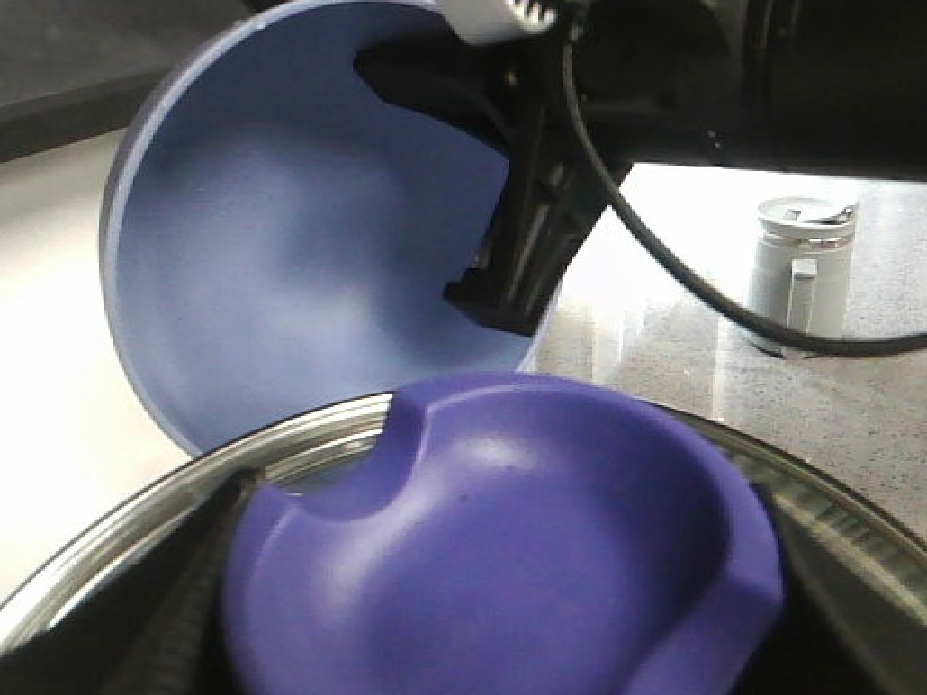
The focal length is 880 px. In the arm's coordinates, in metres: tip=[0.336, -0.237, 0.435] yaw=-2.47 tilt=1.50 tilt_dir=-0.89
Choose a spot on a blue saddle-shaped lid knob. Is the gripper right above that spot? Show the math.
Blue saddle-shaped lid knob: pixel (540, 573)
Spot straight below the gripper: (492, 536)
Error right in the image ≈ 0.006 m
Error up in the image ≈ -0.016 m
Image right, in the arm's axes = (cos(yaw), sin(yaw)) = (cos(-2.47), sin(-2.47)) = (-0.783, -0.622)
Image up, in the arm's axes = (-sin(yaw), cos(yaw)) = (0.622, -0.783)
Move = error right × image right + error up × image up = 0.006 × (-0.783, -0.622) + (-0.016) × (0.622, -0.783) = (-0.015, 0.009) m
Goal = tip + move = (0.336, -0.237) + (-0.015, 0.009) = (0.321, -0.228) m
Length of the move = √((-0.015)² + 0.009²) = 0.017 m
Lined up (within 0.02 m)? 0.017 < 0.02, so yes
